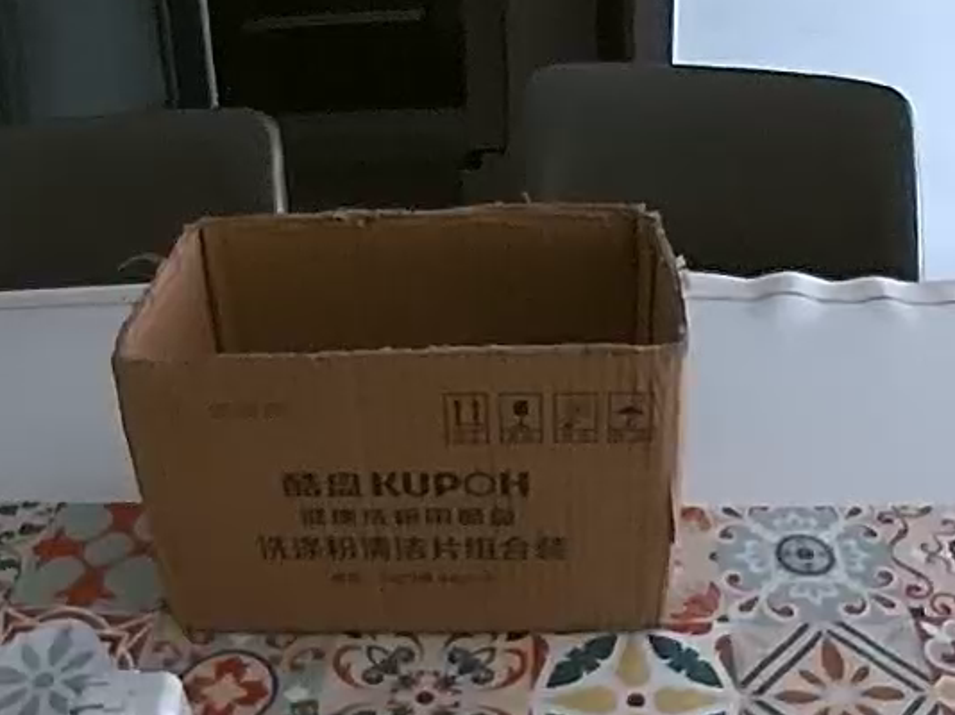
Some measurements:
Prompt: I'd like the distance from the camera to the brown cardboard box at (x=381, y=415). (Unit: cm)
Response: 42.9 cm or so.

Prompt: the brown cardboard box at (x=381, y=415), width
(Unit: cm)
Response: That'd be about 22.6 cm.

